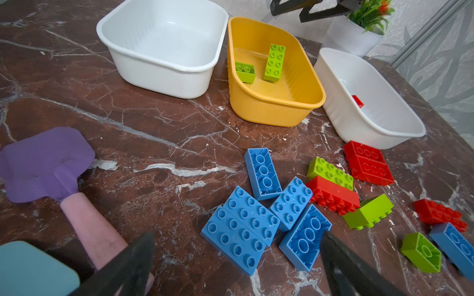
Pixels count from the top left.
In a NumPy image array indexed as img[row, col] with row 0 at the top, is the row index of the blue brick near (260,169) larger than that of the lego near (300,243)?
No.
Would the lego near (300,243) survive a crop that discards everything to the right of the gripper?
No.
